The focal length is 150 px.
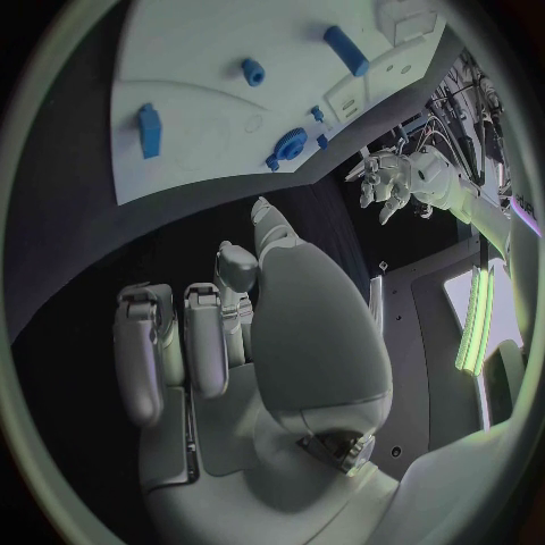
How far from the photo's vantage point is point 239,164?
7.91 inches

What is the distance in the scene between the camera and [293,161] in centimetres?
31.2

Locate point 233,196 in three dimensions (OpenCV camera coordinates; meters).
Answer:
(-0.077, -0.134, 0.319)

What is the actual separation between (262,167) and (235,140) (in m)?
0.113

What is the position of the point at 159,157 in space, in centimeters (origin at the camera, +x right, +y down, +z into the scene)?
(-9.7, -8.2, 10.1)

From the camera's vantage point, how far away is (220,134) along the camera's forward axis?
129 mm

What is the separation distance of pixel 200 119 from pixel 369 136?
1.907 feet

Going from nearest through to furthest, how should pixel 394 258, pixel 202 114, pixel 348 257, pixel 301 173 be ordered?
pixel 202 114 < pixel 301 173 < pixel 348 257 < pixel 394 258

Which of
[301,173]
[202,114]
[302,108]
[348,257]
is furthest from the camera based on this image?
[348,257]

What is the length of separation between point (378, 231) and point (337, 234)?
4.431 feet

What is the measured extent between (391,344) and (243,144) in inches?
78.38

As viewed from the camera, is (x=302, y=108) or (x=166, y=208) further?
(x=166, y=208)

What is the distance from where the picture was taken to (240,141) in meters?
0.156

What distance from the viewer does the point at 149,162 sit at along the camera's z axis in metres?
0.098

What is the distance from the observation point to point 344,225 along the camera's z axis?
81.18 inches

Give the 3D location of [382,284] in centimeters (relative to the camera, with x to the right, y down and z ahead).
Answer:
(204.6, 17.4, 230.7)

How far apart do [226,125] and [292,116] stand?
0.094 metres

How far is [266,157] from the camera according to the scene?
0.226m

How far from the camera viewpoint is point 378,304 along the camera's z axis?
1.966 m

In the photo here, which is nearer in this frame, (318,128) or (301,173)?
(318,128)

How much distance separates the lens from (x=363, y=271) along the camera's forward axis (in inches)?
91.72

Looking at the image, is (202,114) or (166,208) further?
(166,208)

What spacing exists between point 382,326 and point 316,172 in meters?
1.887
